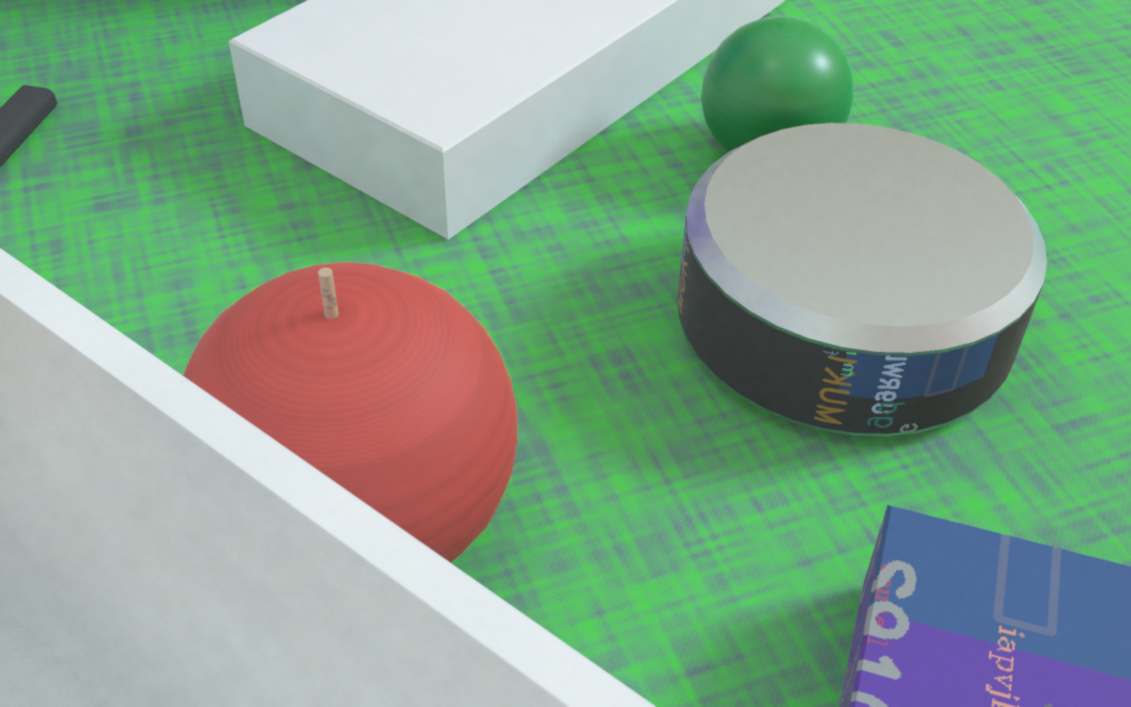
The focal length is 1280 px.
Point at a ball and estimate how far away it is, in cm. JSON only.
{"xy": [774, 80], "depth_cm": 34.3}
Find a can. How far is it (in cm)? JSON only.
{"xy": [857, 278], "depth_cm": 28.6}
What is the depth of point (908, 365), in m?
0.28
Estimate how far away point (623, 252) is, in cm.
34.6
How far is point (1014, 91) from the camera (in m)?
0.41
